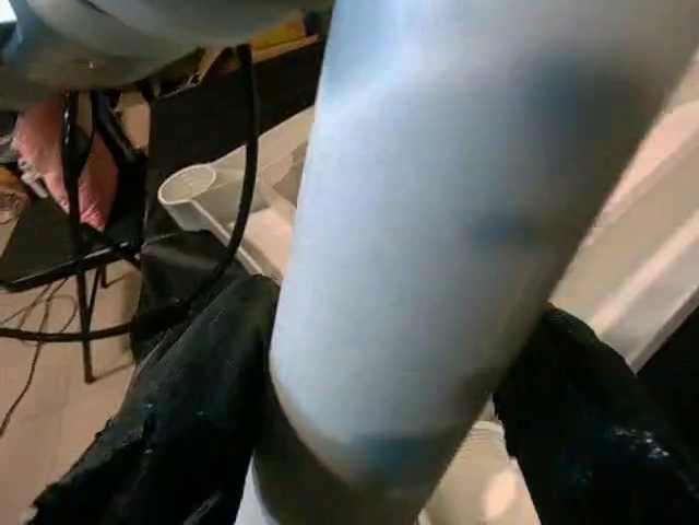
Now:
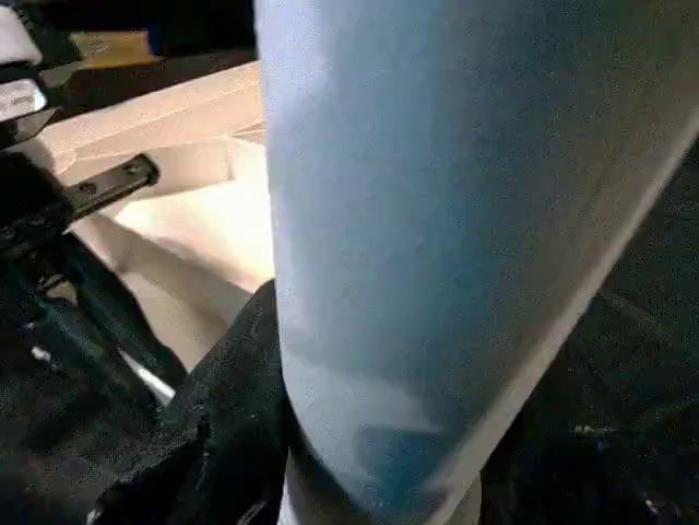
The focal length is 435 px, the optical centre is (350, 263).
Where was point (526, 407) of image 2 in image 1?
on the gripper
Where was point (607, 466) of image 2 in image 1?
on the gripper
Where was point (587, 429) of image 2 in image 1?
on the gripper
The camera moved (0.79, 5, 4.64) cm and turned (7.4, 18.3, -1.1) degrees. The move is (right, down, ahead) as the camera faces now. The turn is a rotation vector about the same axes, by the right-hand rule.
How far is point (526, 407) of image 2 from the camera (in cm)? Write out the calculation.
In image 1: it moves with the camera, so can't triangulate
Depth ≈ 6.6 cm
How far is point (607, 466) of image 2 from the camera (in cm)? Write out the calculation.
In image 1: it moves with the camera, so can't triangulate
Depth ≈ 5.5 cm
